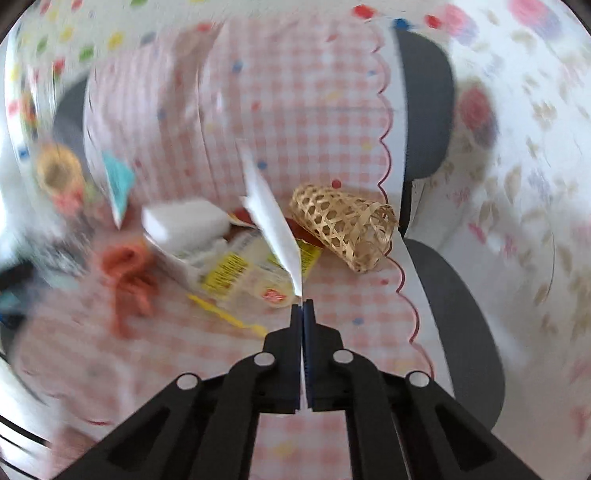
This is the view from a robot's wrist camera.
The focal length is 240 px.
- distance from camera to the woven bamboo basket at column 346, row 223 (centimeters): 26.3
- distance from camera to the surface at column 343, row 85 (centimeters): 29.1
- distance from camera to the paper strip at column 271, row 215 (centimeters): 14.2
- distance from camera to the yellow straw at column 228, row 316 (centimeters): 24.0
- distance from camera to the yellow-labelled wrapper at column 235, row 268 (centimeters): 26.1
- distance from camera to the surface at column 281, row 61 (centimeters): 28.2
